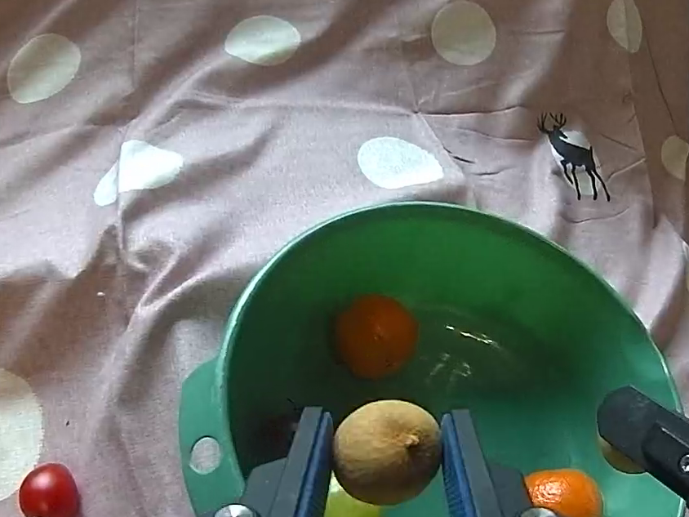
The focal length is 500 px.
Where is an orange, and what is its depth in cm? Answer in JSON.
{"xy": [376, 334], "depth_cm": 24.1}
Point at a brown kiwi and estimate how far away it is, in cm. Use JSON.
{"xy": [388, 452], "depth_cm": 10.7}
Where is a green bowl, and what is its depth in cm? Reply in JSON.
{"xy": [448, 247], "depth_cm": 26.0}
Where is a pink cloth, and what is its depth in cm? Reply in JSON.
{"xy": [229, 115], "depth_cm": 35.9}
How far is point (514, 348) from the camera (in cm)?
28.7
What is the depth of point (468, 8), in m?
0.445
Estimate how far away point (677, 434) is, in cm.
11.4
